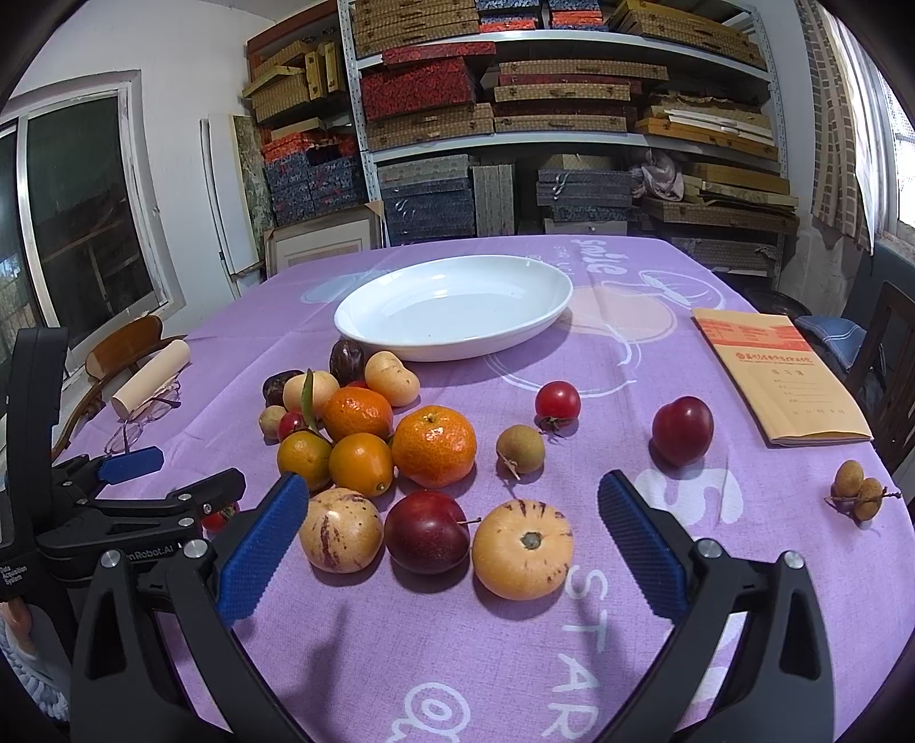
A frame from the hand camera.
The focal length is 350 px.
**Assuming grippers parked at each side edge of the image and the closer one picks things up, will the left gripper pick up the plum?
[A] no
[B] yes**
[A]

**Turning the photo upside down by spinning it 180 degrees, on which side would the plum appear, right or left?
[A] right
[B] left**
[B]

